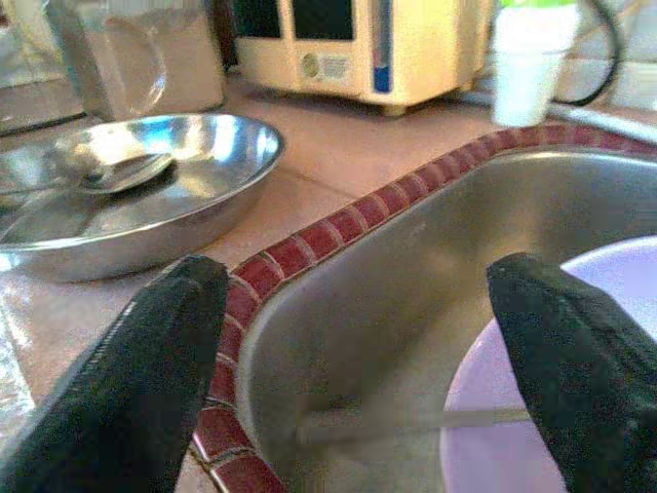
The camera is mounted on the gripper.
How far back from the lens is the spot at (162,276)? 8.0 cm
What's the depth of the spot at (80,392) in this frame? 5.5 cm
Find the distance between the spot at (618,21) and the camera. 33.0 cm
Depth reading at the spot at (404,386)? 28.7 cm
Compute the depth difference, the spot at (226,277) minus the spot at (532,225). -22.7 cm
